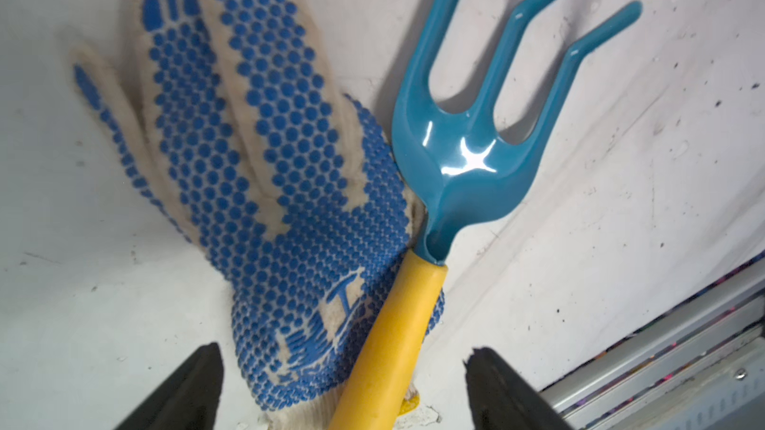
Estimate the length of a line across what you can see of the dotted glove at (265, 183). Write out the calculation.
Real size ≈ 6.9 cm
Edge pixels: (180, 232), (376, 122)
Size in pixels = √((376 - 180)² + (232 - 122)²) = 225 px
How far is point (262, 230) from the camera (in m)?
0.095
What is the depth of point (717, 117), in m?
0.164
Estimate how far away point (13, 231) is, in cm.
10.9
